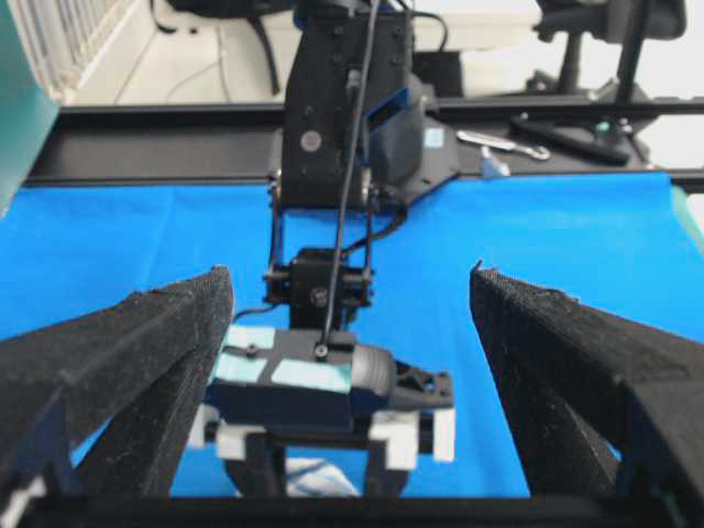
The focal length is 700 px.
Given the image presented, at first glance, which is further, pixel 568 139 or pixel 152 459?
pixel 568 139

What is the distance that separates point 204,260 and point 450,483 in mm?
312

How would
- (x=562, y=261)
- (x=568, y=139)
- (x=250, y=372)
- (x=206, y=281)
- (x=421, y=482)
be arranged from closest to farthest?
(x=206, y=281), (x=250, y=372), (x=421, y=482), (x=562, y=261), (x=568, y=139)

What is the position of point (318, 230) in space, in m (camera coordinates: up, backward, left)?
(0.028, -0.682, 0.021)

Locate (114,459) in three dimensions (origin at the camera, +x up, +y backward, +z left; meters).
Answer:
(-0.036, -0.127, 0.041)

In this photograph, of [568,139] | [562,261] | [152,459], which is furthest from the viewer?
[568,139]

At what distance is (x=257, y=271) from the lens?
24.93 inches

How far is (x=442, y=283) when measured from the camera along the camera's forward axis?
2.010 ft

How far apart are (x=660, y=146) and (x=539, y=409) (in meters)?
0.762

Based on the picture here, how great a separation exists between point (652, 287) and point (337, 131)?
0.363m

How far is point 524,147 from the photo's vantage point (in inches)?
31.72

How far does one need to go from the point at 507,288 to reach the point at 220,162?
69.5cm

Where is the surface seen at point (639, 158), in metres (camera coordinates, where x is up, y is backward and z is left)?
(0.112, -0.779, -0.335)

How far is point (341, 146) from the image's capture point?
1.234ft

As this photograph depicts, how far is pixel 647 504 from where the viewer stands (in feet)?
0.281

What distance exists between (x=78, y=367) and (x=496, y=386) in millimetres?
86

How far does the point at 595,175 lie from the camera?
0.736 m

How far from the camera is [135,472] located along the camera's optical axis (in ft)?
0.409

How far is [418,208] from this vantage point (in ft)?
2.312

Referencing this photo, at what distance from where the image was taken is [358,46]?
0.370 m

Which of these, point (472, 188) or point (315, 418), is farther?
point (472, 188)

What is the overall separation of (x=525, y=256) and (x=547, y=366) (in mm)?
538
